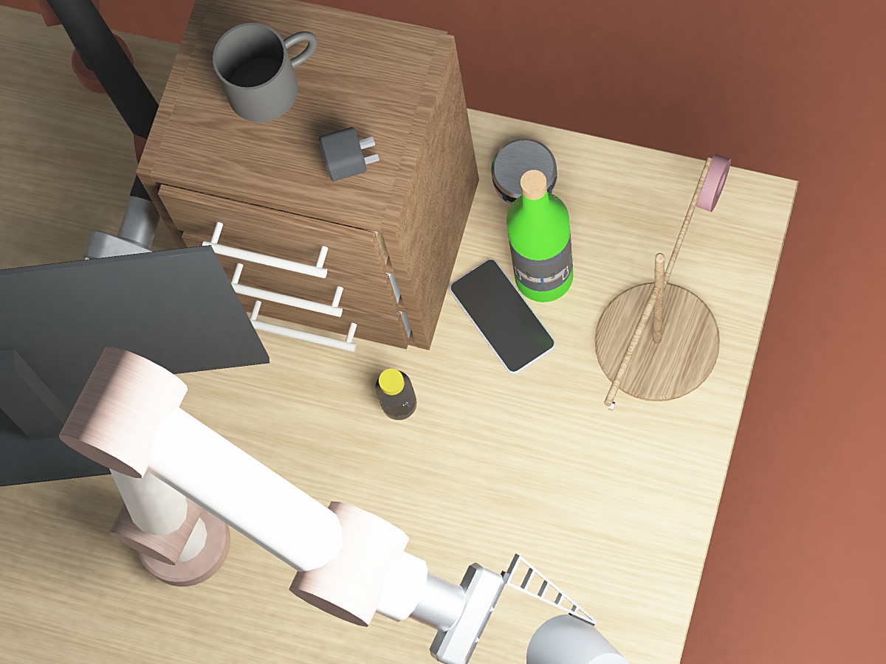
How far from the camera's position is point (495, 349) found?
2627 mm

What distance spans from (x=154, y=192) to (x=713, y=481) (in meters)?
0.774

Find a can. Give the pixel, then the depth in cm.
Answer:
(520, 162), 268.0 cm

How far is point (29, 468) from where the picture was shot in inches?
103.39

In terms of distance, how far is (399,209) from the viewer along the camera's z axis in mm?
2268

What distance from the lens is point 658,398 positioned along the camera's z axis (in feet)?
8.474

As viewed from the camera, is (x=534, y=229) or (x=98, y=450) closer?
(x=98, y=450)

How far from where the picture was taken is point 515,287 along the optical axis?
8.706ft

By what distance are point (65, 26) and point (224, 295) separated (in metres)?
0.471

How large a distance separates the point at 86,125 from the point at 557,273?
695mm

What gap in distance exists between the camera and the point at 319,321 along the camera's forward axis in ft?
8.576

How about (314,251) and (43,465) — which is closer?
(314,251)

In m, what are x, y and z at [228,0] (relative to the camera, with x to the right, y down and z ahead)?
(-0.247, -0.382, 2.373)

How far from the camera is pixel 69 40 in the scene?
2837mm

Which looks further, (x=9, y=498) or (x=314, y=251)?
(x=9, y=498)

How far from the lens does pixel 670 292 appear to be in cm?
262.6

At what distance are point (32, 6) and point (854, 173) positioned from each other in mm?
1525

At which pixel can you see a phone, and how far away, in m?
(502, 316), 2.640 m

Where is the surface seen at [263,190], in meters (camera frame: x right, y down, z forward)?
(-0.200, -0.157, 2.290)
